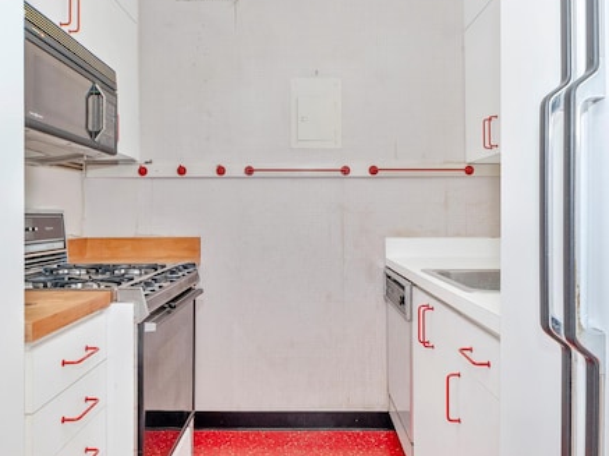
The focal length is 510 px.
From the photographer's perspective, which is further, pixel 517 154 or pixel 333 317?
pixel 333 317

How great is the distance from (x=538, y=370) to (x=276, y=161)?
1.87m

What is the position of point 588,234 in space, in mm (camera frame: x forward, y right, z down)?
(762, 425, 10)

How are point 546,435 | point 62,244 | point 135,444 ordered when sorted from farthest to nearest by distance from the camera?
point 62,244
point 135,444
point 546,435

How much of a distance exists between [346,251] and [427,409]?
0.97m

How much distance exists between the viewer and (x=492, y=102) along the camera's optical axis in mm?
2224

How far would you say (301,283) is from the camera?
2.66 m

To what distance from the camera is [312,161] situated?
2.63 m

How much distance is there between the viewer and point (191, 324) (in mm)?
2181

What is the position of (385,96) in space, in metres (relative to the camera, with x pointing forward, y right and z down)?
(2.61, 0.42, -0.68)

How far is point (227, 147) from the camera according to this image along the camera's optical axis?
2.63m

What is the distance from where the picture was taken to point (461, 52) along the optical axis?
260 cm

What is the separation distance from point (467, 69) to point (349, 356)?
1579mm

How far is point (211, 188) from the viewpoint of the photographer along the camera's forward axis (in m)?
2.64

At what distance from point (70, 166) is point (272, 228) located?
1.03m

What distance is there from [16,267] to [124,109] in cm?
150

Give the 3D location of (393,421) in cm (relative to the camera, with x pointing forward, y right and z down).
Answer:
(255, 44, 95)

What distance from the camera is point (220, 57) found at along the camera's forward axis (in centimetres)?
260

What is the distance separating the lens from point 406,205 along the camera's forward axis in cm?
264

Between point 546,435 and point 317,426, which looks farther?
point 317,426

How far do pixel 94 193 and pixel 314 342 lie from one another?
1.37 m

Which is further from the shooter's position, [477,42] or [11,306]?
[477,42]

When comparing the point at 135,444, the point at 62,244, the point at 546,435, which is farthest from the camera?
the point at 62,244
